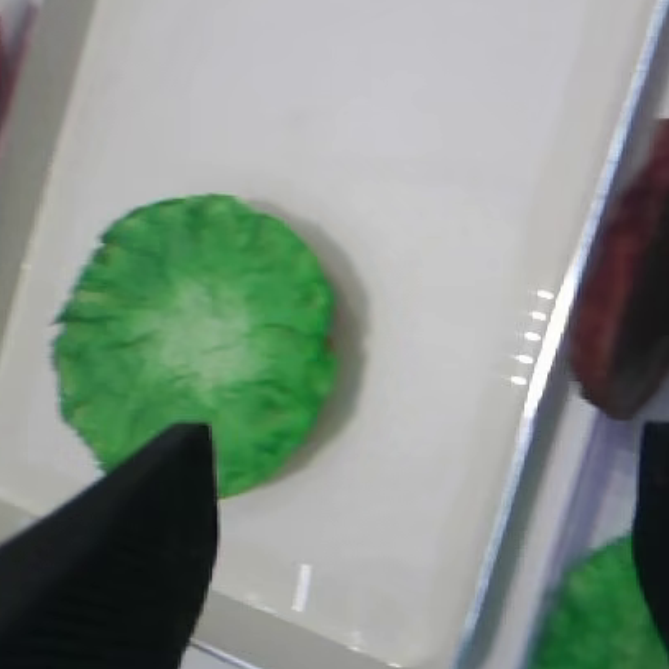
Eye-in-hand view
the tray seen at (416,101) offset from gripper (L/R):
left by 0.2 cm
remaining fingertip advance to the tray seen at (416,101):
21.7 cm
